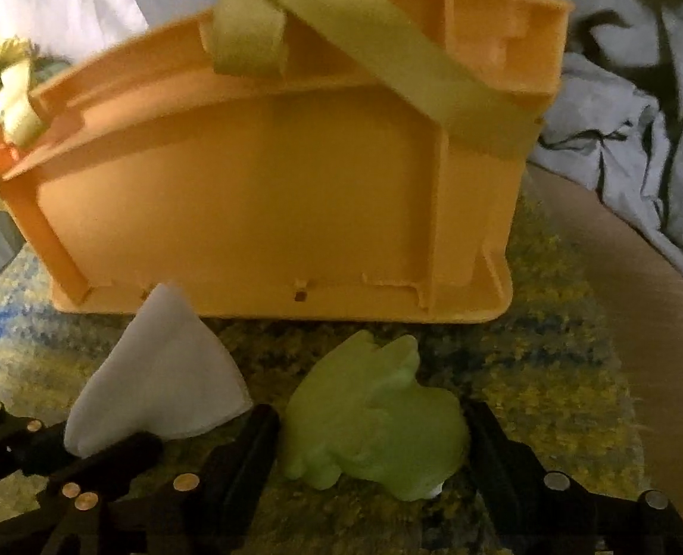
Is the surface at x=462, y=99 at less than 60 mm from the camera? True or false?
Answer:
False.
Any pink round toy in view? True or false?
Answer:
False.
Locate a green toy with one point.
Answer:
x=377, y=414
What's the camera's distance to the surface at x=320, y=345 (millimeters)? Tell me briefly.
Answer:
Maybe 166 mm.
